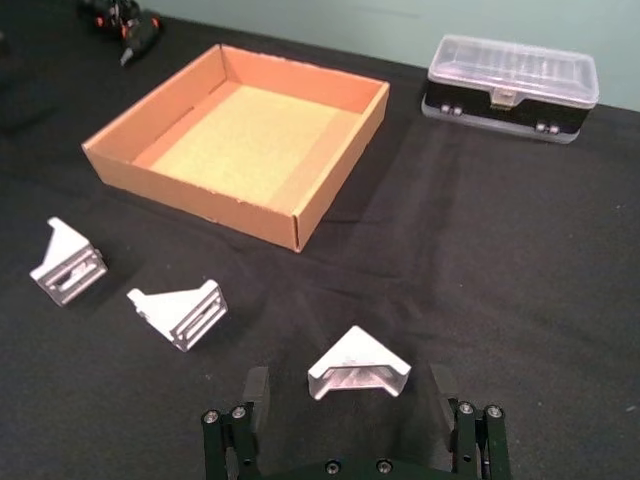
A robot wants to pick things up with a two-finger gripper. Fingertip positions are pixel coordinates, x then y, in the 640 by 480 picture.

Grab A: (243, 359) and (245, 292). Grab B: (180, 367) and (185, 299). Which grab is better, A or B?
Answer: B

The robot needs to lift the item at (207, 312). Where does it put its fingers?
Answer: [[122, 331], [242, 321]]

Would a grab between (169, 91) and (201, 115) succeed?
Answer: Yes

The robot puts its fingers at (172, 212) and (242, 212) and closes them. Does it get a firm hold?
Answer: No

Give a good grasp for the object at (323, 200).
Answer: [[313, 176], [358, 192]]

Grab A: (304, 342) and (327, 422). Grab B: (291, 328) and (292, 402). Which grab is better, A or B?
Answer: A

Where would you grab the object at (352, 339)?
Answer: [[344, 313], [373, 421]]

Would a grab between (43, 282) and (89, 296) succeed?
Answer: Yes

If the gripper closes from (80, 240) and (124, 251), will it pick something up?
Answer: No

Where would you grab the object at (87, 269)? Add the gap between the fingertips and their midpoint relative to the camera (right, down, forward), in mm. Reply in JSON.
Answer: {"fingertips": [[20, 313], [106, 234]], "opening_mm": 77, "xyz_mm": [-182, 21, 282]}

